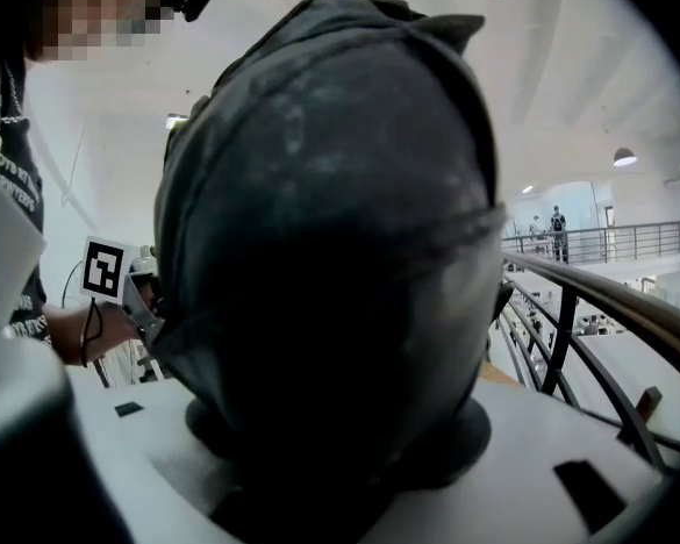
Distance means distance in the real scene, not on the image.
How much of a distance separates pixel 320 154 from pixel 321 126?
1.8cm

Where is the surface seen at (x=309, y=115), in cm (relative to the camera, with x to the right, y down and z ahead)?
(-1.7, -8.9, 7.9)

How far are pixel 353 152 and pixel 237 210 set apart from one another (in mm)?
74

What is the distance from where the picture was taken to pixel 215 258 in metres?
0.096

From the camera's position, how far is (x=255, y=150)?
85 mm

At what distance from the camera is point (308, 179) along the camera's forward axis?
85mm

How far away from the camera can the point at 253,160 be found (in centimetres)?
8.5

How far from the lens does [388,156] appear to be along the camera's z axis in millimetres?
84

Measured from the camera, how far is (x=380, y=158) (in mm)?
84

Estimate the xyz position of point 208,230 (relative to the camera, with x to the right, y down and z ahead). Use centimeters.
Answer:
(-8.4, -2.6, 9.5)

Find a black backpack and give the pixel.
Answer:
[326, 235]

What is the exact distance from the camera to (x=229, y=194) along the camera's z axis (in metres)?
0.091

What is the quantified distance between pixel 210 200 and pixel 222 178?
1.6 cm

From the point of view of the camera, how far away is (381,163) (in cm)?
8.4
